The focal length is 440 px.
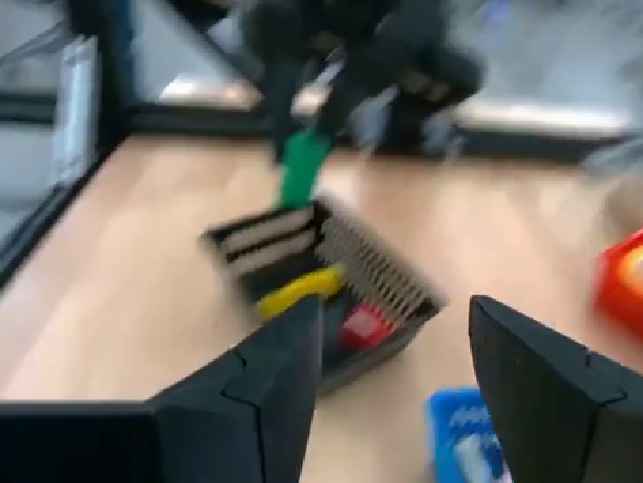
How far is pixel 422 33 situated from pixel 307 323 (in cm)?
21.6

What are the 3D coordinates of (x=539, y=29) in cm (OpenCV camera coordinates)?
(200.0, -195.3, 388.4)

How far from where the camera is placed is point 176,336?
1.078 feet

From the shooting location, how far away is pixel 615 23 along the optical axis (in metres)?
4.130

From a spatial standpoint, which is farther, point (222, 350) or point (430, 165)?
point (430, 165)

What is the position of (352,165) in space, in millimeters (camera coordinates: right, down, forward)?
(38, -90, 523)

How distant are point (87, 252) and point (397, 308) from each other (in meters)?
0.268

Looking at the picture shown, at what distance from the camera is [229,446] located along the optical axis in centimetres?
5.0

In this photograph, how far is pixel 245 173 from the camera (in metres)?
0.499

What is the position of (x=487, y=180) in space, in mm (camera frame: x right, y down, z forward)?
(198, -73, 513)

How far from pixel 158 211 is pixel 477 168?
36.8 cm

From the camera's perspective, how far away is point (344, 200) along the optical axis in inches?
18.44

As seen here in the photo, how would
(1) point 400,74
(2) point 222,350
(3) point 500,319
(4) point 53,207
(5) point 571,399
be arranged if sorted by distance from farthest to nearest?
(4) point 53,207 > (2) point 222,350 > (1) point 400,74 > (3) point 500,319 > (5) point 571,399

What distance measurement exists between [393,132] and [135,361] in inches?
14.82

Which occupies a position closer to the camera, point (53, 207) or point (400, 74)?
point (400, 74)

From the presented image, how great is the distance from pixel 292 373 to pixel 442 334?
28.4 centimetres

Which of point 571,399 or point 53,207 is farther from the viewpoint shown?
point 53,207

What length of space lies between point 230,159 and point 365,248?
244 millimetres

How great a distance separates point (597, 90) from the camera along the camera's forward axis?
2.820 meters

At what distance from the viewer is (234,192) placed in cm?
47.1

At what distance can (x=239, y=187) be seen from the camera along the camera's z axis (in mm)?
480

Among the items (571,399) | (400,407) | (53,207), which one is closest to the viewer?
(571,399)

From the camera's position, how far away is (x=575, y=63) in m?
3.237
